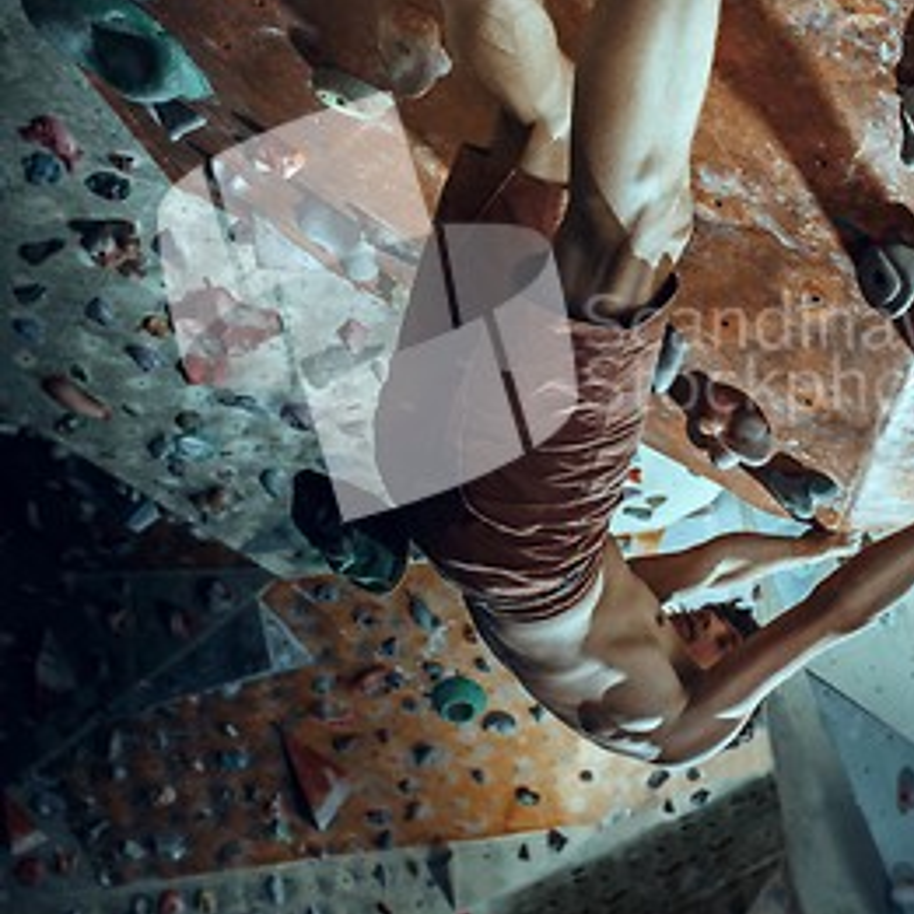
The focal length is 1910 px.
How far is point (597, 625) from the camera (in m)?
2.74
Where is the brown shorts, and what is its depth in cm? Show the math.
Location: (569, 471)
Edge pixels: (534, 618), (551, 187)
Size in the image = sqrt((551 - 534)**2 + (618 - 187)**2) = 431 px
True size ~ 54.9 cm
Depth = focal length * true size / size in the image = 1910 * 54.9 / 431 = 243.3 cm
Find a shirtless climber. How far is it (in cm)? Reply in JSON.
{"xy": [625, 155], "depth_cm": 206.3}
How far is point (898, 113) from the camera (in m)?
2.28
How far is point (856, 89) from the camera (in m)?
2.28
